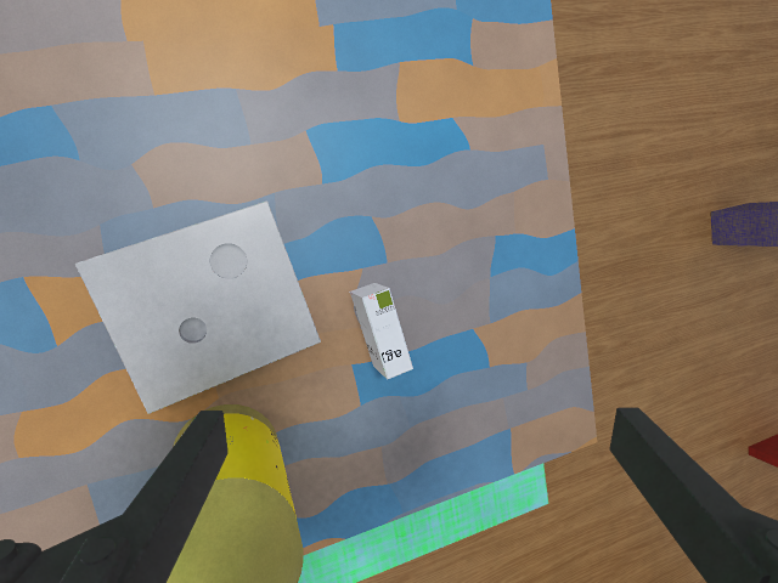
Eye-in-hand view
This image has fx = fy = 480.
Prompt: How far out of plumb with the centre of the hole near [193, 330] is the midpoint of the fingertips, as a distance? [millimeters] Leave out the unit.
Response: 63

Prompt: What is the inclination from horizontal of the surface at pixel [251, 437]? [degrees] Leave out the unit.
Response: 90

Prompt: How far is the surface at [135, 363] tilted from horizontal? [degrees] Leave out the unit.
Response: 0

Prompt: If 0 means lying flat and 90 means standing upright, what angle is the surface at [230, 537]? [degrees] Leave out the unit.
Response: 60

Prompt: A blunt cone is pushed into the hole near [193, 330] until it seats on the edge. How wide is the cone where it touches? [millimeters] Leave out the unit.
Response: 14

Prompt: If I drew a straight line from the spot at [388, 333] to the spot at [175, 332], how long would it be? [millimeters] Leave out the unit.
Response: 113

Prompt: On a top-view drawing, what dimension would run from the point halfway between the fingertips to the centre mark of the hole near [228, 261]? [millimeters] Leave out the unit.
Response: 55

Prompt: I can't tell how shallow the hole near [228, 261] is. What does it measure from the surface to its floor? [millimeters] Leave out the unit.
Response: 4

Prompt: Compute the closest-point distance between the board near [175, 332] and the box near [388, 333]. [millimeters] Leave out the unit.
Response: 27

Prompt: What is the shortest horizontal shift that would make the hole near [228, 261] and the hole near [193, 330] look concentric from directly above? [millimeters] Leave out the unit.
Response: 41

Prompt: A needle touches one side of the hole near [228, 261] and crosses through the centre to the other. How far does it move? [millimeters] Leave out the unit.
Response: 19

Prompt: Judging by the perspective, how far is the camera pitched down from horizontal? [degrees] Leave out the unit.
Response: 70

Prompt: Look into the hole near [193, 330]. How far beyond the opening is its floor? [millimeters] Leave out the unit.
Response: 6

